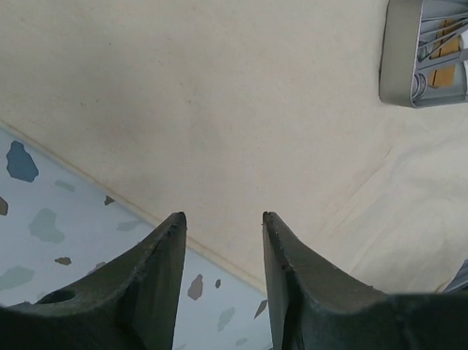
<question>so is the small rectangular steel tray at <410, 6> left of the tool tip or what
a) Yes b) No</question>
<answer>b</answer>
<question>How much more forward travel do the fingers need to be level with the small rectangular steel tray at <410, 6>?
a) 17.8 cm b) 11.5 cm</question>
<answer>a</answer>
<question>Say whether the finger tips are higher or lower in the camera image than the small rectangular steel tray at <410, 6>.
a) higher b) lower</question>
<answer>b</answer>
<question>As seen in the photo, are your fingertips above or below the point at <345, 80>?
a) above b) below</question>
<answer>b</answer>
